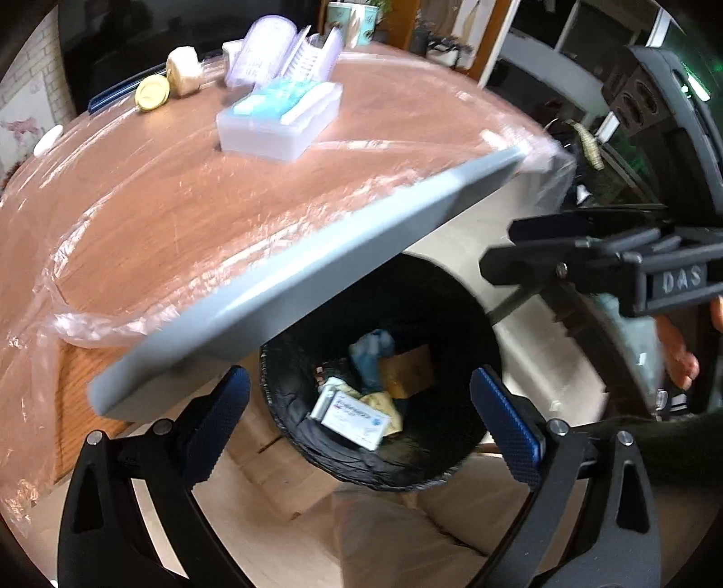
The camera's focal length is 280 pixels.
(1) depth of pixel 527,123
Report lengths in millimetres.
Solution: The depth is 291 mm.
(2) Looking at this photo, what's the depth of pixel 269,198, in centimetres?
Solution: Close to 13.4 cm.
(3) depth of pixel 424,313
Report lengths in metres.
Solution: 0.357 m, roughly.
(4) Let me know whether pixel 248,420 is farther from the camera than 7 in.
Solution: yes
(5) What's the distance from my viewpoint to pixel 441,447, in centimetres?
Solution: Somewhere near 24.8 cm.
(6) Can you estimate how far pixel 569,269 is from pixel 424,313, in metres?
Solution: 0.271 m or so.
